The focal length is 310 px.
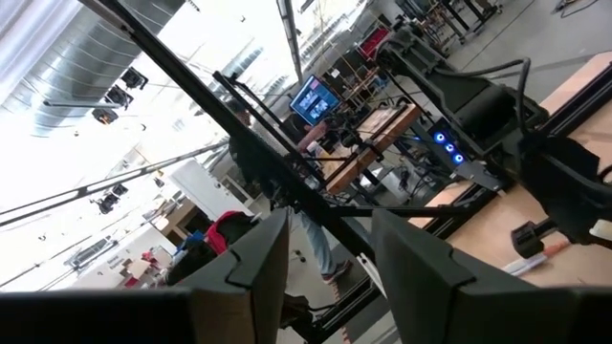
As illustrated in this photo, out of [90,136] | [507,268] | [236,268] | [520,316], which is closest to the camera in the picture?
[520,316]

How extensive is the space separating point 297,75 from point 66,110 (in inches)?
122.92

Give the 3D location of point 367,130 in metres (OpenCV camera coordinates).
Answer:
(0.467, -0.289, 2.301)

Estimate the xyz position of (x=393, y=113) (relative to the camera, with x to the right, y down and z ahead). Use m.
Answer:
(0.604, -0.382, 2.107)

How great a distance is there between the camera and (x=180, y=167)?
188.52 inches

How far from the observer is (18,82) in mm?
1864

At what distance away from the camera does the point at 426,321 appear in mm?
70

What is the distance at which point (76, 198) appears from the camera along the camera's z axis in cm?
313.2

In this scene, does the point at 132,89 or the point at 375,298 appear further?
the point at 132,89

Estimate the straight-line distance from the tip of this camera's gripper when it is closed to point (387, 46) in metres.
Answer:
0.486

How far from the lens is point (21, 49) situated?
1737mm

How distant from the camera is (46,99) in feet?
7.328

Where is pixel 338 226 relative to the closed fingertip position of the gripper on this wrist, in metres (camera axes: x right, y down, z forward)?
(0.065, 0.112, 0.595)

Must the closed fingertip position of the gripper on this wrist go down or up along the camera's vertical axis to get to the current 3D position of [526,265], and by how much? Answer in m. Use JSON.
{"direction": "down", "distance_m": 0.135}

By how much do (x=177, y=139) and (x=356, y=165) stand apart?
3524mm

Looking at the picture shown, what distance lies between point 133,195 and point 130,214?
0.994 feet

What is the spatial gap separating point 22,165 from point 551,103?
3.582 metres

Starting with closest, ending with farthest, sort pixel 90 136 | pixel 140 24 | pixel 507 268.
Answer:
pixel 507 268
pixel 140 24
pixel 90 136

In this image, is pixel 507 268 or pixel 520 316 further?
pixel 507 268

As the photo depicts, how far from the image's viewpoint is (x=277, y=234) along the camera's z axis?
0.273 feet

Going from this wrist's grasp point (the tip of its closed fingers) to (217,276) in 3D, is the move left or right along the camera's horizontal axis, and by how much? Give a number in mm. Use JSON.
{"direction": "left", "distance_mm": 28}

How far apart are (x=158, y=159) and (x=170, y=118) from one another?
2.085 feet

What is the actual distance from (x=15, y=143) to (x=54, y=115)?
355 millimetres

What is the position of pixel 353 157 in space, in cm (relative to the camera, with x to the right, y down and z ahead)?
(32.1, -8.1, 205.2)

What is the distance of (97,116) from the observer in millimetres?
3307

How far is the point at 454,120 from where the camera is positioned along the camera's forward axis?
39.8 centimetres

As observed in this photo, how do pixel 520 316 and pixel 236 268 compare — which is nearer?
pixel 520 316
